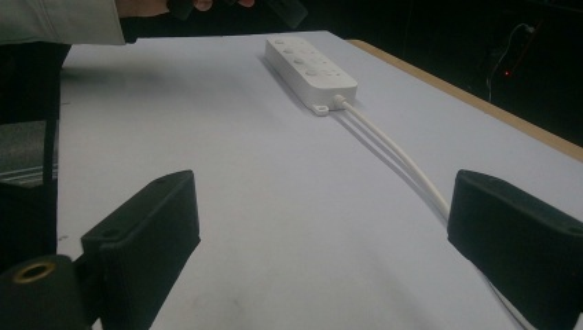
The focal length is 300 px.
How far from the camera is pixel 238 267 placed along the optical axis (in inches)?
7.53

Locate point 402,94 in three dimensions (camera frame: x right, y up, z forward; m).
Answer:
(0.166, 0.106, 0.442)

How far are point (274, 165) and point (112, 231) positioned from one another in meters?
0.215

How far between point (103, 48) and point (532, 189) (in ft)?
1.885

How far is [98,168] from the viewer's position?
0.806ft

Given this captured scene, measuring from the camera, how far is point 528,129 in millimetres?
417

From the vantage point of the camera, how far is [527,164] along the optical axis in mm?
325

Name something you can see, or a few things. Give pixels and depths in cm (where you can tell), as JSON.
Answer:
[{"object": "cable", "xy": [409, 160]}, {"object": "strip", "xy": [310, 70], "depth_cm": 38.7}]

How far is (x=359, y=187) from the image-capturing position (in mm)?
265

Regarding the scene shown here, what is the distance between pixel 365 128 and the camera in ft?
1.136

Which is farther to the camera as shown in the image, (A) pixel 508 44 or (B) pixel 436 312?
(A) pixel 508 44

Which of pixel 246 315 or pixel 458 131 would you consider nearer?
pixel 246 315

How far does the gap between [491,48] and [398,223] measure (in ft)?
6.031

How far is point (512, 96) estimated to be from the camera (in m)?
1.584

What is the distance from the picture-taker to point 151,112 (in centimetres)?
32.3

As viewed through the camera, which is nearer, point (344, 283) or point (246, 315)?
point (246, 315)

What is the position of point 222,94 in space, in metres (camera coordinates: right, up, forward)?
(-0.086, 0.090, 0.375)

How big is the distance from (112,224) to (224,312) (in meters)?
0.124
